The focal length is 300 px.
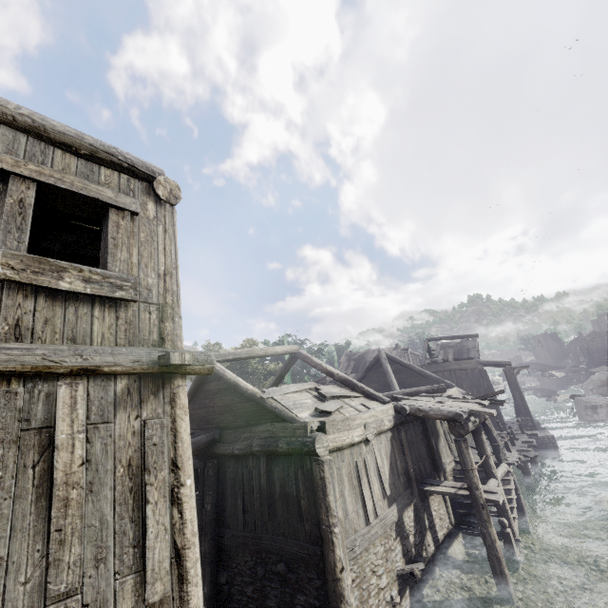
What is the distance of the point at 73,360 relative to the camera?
9.69 ft

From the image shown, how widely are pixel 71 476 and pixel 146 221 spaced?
301cm

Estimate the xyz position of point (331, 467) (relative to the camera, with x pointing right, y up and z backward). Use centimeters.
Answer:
(70, -425, -788)

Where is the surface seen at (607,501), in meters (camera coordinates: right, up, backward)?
(13.17, -8.56, -13.20)

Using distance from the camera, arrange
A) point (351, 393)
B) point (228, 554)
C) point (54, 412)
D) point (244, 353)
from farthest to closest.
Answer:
point (244, 353), point (351, 393), point (228, 554), point (54, 412)

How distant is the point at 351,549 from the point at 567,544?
9.43 m

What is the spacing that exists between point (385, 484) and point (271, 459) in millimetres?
3770

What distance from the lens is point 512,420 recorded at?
30500 millimetres

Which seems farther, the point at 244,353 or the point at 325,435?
the point at 244,353

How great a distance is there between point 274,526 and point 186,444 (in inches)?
266

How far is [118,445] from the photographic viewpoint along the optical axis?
10.0ft

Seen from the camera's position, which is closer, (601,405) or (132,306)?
(132,306)

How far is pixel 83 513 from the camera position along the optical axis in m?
2.67

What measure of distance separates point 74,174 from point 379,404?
11282mm

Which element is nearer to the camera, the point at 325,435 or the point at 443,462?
the point at 325,435

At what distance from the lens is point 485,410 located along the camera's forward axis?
10.6 m

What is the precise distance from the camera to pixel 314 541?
7.56 meters

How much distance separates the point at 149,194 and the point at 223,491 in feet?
32.0

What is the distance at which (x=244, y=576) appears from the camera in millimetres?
8781

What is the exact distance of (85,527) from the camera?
270 cm

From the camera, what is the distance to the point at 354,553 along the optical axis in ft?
25.5

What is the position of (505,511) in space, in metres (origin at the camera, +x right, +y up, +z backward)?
(7.30, -7.51, -10.99)

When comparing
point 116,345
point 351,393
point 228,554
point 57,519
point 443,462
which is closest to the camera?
point 57,519
